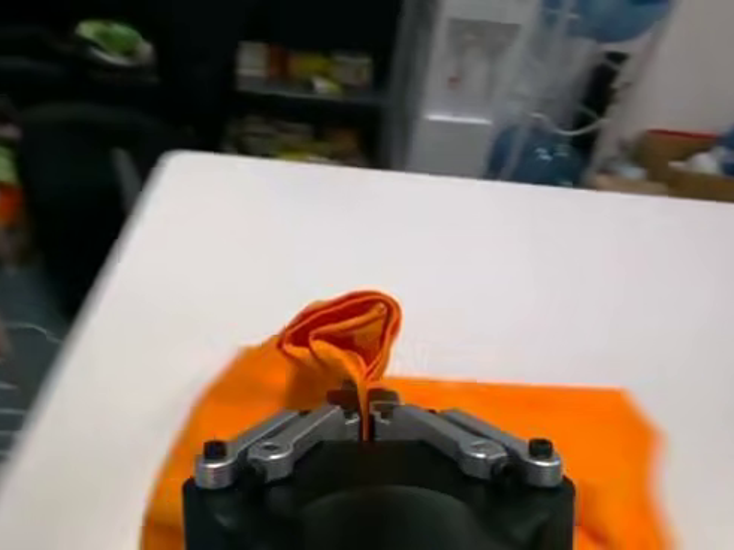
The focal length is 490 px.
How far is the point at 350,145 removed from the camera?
2028 millimetres

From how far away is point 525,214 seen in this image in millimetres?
649

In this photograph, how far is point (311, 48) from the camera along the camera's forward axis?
179.4cm

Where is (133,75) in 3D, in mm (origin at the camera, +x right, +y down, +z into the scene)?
(-750, -641, 1527)

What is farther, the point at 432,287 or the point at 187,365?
the point at 432,287

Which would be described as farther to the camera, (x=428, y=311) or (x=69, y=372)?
(x=428, y=311)

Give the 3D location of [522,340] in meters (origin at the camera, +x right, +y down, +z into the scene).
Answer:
(0.147, 0.062, 0.477)

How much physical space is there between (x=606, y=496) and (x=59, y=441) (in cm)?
38.6

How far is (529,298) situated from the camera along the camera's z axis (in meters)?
0.526

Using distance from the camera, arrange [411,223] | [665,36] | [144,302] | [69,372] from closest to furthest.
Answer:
[69,372], [144,302], [411,223], [665,36]

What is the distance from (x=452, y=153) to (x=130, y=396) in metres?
1.600

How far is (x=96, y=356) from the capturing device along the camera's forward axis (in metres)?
0.387

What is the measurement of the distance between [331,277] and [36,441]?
0.286 meters

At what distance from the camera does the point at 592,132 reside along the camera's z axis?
192.5 cm

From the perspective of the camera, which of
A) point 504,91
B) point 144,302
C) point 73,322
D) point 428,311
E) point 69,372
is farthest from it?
point 504,91

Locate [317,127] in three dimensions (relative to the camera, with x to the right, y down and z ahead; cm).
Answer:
(-20.7, -60.8, 202.4)

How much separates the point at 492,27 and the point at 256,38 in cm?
81.9

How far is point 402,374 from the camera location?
425 millimetres

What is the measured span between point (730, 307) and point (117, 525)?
2.071ft

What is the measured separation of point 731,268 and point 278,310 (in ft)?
1.826

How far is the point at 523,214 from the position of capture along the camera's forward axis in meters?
0.649

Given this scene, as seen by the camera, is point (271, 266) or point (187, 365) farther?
point (271, 266)

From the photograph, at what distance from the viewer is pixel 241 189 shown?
59.6 centimetres
